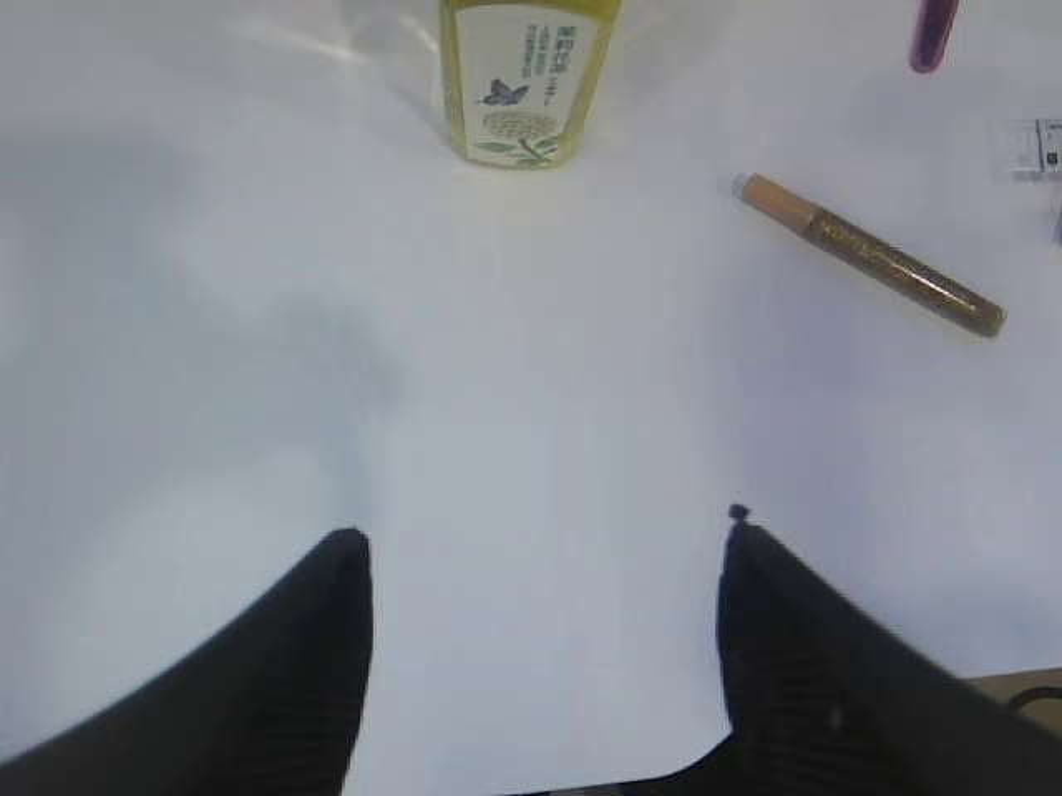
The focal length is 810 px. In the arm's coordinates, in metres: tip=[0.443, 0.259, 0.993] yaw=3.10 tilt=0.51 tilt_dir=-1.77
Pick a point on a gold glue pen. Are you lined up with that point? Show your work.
Gold glue pen: at (870, 254)
Going straight down, the gripper lands at: (492, 518)
Gap right in the image ≈ 0.165 m
Gap up in the image ≈ 0.117 m
Image right, in the arm's axes = (cos(yaw), sin(yaw)) = (cos(3.10), sin(3.10)) = (-0.999, 0.042)
Image up, in the arm's axes = (-sin(yaw), cos(yaw)) = (-0.042, -0.999)
Move = gap right × image right + gap up × image up = 0.165 × (-0.999, 0.042) + 0.117 × (-0.042, -0.999) = (-0.170, -0.110) m
Target = tip + move = (0.443, 0.259) + (-0.170, -0.110) = (0.273, 0.149) m
Distance to move = √((-0.170)² + (-0.110)²) = 0.202 m
Lined up (within 0.02 m)? 0.202 ≥ 0.02, so no
